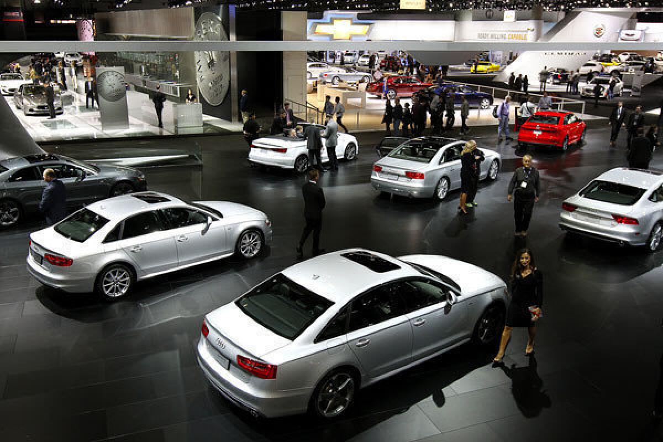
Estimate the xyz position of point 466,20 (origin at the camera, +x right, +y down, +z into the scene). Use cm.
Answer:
(1048, -1560, 4534)

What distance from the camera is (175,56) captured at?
2444 centimetres

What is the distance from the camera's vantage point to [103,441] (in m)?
5.73

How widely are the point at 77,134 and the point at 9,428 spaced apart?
1717cm

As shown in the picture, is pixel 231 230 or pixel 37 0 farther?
pixel 37 0

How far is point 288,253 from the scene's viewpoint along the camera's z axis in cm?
1087

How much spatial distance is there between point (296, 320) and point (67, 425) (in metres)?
2.57

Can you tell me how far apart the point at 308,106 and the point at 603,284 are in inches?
718

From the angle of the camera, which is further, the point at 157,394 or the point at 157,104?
the point at 157,104

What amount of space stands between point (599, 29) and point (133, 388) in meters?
45.1

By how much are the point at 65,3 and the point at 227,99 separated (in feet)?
139

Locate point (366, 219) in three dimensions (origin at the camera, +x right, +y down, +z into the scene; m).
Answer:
(0.78, -0.04, 12.97)

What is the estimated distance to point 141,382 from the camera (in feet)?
22.2

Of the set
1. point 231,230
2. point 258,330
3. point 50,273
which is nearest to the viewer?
point 258,330

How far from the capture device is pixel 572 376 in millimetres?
7090

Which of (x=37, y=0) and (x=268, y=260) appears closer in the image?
(x=268, y=260)

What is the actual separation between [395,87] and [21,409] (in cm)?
2931

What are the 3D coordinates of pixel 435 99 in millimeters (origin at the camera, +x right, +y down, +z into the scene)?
(4321, -5054, 24156)

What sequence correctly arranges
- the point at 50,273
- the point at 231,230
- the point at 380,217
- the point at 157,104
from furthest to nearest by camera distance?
the point at 157,104 → the point at 380,217 → the point at 231,230 → the point at 50,273

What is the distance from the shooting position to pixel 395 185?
1395 centimetres

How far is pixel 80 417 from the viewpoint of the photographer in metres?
6.10

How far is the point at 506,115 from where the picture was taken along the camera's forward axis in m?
22.1

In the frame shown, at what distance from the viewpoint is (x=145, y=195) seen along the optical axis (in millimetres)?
9852
